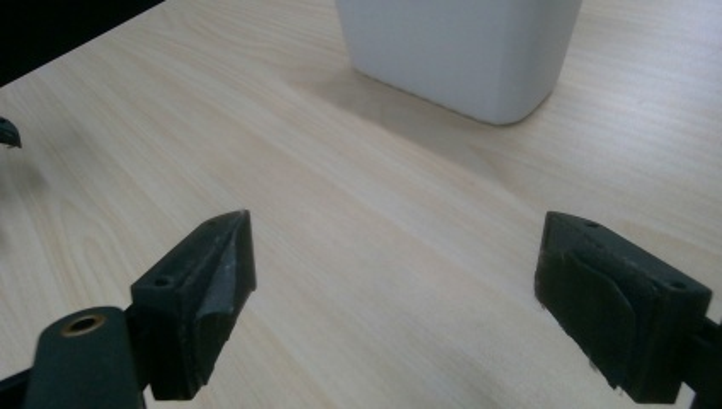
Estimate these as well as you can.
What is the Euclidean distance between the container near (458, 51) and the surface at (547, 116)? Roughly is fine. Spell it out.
Seven centimetres.

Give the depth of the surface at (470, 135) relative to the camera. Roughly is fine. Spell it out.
Twenty-two centimetres.

